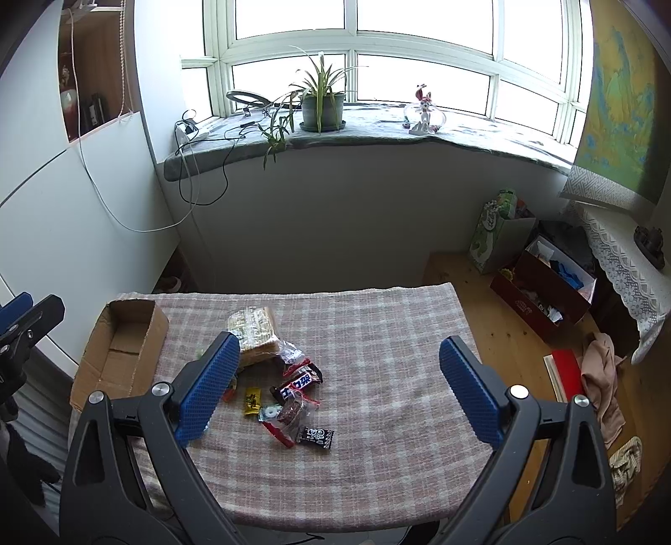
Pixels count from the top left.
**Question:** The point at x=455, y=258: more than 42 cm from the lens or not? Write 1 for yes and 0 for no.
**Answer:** 1

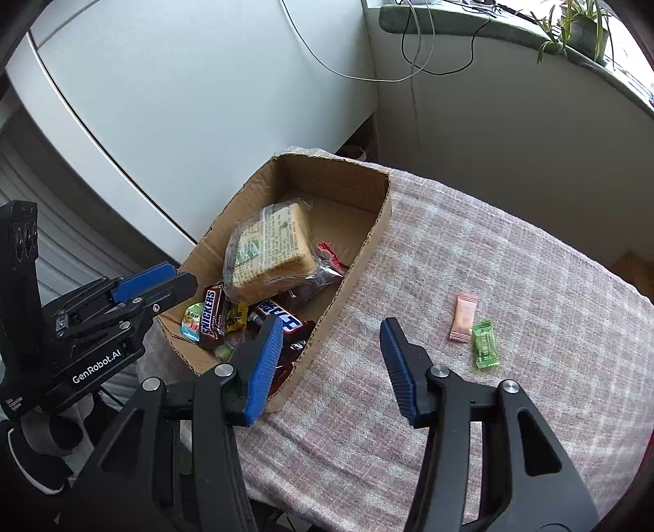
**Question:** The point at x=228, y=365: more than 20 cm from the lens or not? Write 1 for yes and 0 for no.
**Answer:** 0

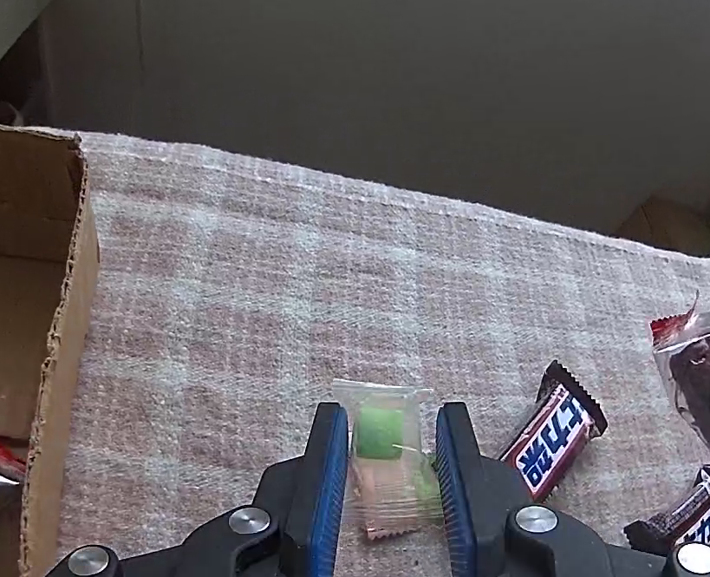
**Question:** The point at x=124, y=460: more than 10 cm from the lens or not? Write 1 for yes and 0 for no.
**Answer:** 1

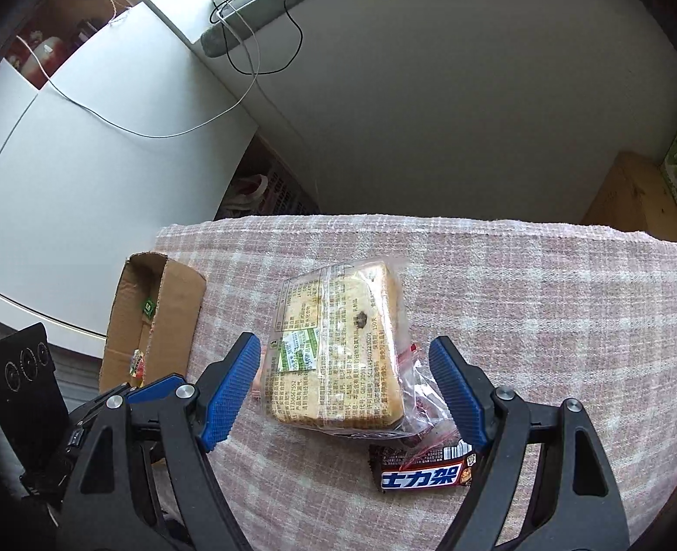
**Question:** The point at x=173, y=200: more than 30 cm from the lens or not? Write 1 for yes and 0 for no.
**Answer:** 1

